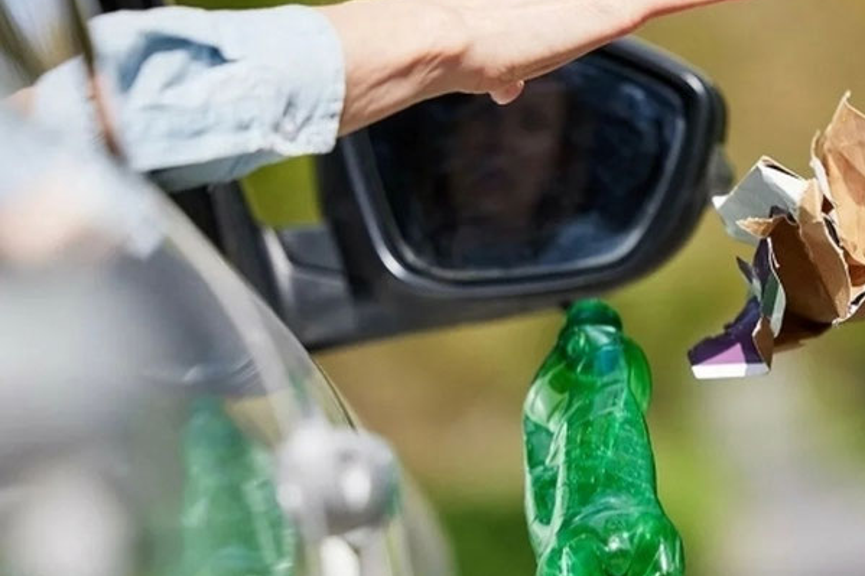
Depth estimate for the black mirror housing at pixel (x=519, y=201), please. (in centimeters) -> 195 cm
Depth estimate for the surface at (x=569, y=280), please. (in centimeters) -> 190 cm
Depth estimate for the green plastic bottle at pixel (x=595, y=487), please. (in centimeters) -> 133 cm
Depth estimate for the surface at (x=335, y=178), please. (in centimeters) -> 186 cm
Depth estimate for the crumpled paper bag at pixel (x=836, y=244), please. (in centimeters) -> 132 cm
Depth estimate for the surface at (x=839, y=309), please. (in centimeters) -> 133 cm
